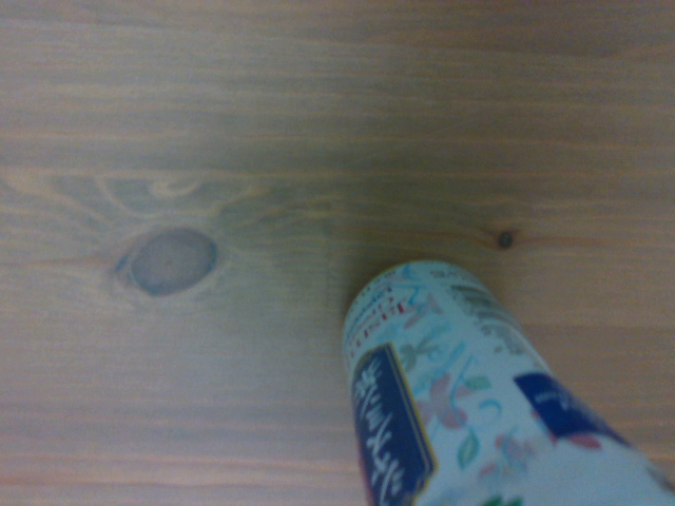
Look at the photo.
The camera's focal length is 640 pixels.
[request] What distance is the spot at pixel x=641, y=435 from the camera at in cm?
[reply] It's 23.9 cm away.
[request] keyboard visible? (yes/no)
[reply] no
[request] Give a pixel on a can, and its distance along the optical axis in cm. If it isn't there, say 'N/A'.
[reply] x=463, y=402, 12.4 cm
